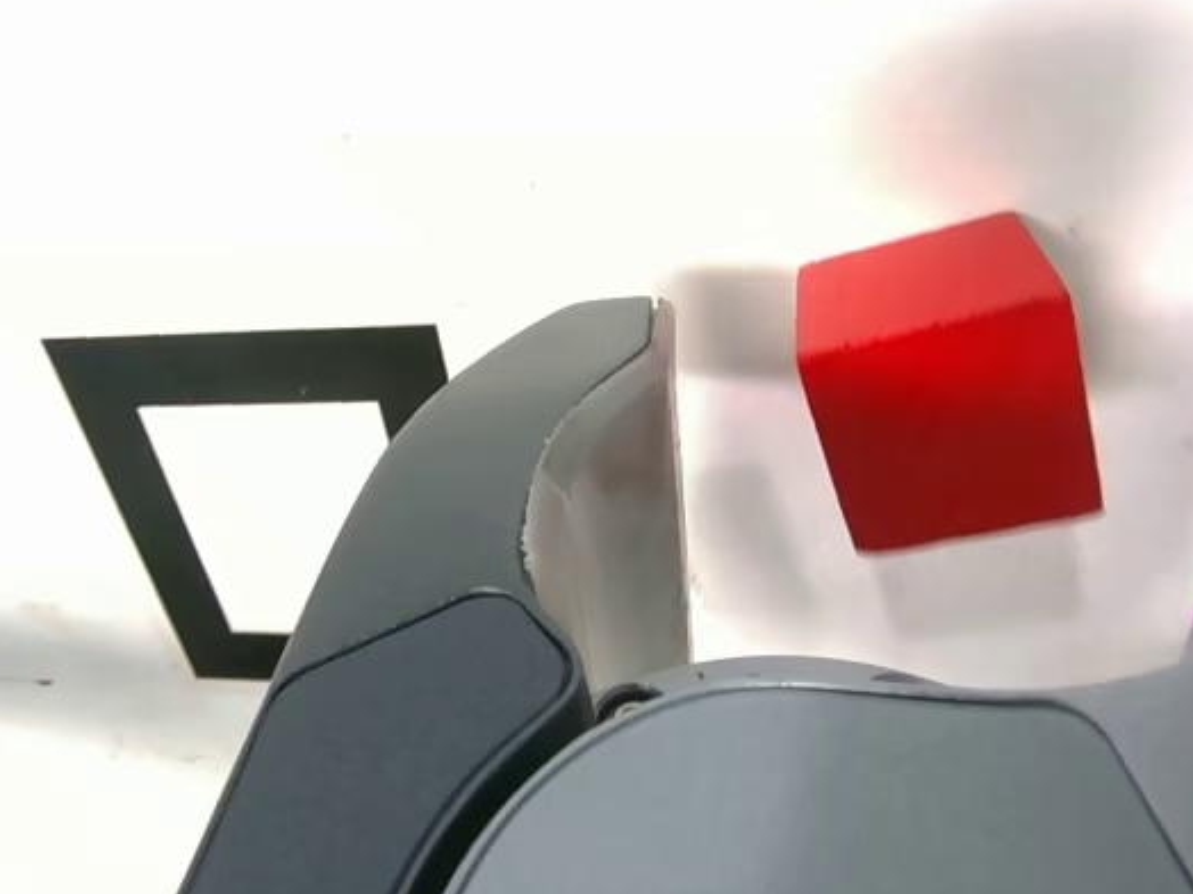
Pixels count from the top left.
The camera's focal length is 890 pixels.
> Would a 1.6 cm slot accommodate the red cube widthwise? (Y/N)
N.
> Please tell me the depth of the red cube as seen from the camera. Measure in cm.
13 cm.
